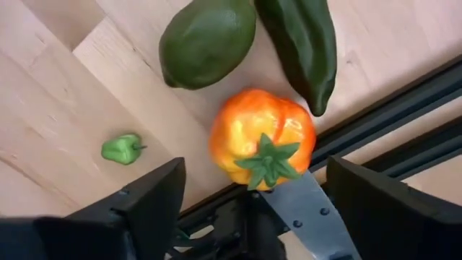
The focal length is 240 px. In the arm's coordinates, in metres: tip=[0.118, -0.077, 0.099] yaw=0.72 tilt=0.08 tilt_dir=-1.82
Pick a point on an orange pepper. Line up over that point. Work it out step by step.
Orange pepper: pixel (263, 137)
Going straight down, the gripper lands at: (251, 126)
Offset right in the image ≈ 0.008 m
Offset up in the image ≈ -0.007 m
Image right, in the arm's axes = (cos(yaw), sin(yaw)) = (cos(0.72), sin(0.72)) = (0.752, 0.659)
Image up, in the arm's axes = (-sin(yaw), cos(yaw)) = (-0.659, 0.752)
Move = offset right × image right + offset up × image up = 0.008 × (0.752, 0.659) + (-0.007) × (-0.659, 0.752) = (0.011, 0.000) m
Goal = tip + move = (0.118, -0.077) + (0.011, 0.000) = (0.129, -0.077) m
Length of the move = √(0.011² + 0.000²) = 0.011 m
Lined up before moving (within 0.02 m)? 0.011 < 0.02, so yes
